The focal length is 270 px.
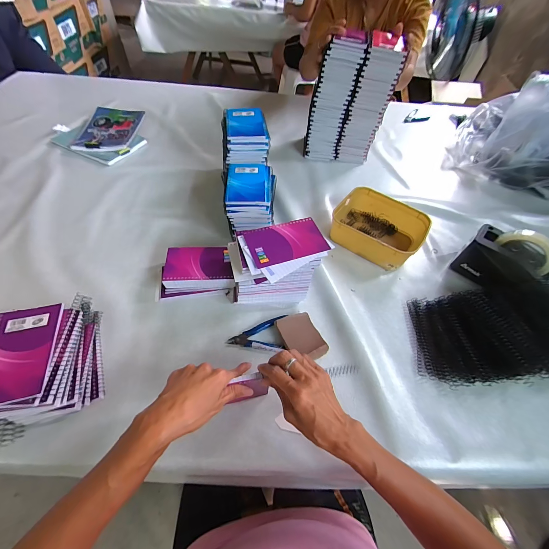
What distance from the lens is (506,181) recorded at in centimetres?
82.5

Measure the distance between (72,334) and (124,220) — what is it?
1.109 feet

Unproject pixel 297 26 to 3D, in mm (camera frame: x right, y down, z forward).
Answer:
(169, -1829, 1973)

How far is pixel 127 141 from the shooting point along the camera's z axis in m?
0.794

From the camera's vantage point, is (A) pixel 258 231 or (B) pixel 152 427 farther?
(A) pixel 258 231

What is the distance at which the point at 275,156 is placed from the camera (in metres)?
0.829

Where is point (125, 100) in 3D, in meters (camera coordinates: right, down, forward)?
(-0.568, -0.664, 1.019)

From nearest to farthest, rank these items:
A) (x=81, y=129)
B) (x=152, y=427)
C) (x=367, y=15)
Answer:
(x=152, y=427)
(x=81, y=129)
(x=367, y=15)

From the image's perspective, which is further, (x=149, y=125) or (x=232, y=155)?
(x=149, y=125)

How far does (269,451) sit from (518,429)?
15.94 inches

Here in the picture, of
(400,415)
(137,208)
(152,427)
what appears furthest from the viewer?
(137,208)

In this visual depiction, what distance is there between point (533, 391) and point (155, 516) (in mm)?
1202

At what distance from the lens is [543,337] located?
46.6 centimetres

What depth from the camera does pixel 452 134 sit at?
3.511 feet

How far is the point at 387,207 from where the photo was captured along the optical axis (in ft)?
2.198

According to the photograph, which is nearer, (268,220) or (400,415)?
(400,415)

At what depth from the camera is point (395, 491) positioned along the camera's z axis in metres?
0.301

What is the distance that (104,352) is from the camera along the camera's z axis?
0.446 meters

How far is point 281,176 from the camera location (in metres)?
0.782

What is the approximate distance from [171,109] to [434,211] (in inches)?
38.44

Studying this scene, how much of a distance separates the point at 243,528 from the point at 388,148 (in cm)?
110.8

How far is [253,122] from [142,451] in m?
0.631

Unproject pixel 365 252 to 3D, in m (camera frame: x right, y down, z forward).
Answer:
(0.204, -0.049, 0.600)
